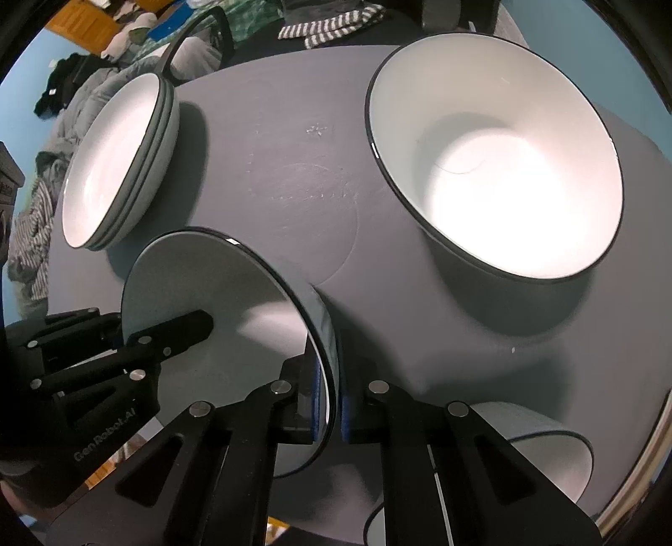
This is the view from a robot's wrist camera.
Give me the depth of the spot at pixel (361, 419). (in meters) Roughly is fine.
0.07 m

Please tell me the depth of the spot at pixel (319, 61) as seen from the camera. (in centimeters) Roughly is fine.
14 cm

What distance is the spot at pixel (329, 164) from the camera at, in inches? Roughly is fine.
5 in

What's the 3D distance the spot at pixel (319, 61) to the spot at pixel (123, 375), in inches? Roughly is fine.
9 in

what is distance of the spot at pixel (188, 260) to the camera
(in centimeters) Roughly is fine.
11 cm

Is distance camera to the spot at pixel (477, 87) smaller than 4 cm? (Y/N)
N

